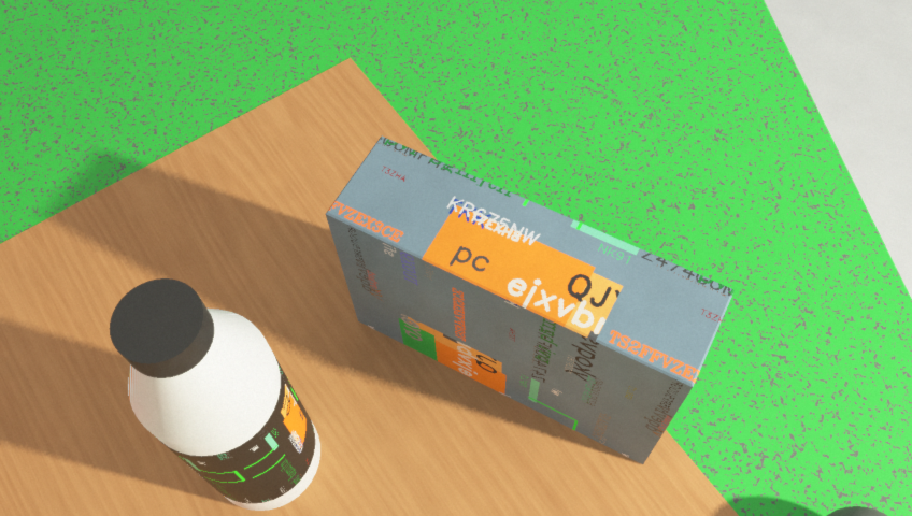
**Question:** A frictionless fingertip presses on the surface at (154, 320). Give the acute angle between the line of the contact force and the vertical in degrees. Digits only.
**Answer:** 0

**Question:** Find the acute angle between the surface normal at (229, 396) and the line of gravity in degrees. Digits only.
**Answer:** 67

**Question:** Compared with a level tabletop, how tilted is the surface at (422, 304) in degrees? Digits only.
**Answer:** 90

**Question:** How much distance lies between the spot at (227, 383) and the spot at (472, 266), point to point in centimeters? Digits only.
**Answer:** 10

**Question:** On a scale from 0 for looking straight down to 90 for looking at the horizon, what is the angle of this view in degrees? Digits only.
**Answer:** 29

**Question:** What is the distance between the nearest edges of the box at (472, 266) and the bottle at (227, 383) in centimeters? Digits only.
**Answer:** 5

